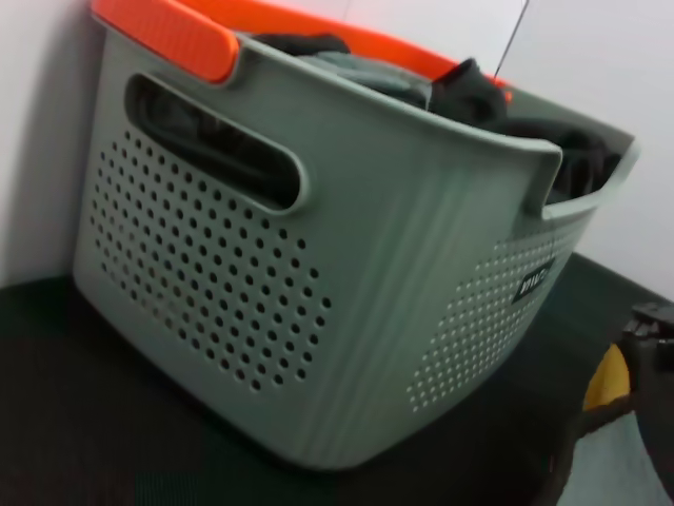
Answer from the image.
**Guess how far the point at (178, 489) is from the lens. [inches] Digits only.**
11.6

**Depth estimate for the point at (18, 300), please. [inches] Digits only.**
15.1

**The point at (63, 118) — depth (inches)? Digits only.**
14.5

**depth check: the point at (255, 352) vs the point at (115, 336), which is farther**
point at (115, 336)

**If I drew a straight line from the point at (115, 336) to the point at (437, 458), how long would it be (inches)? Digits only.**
7.9

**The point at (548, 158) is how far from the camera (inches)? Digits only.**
10.9

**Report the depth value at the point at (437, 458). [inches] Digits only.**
14.8

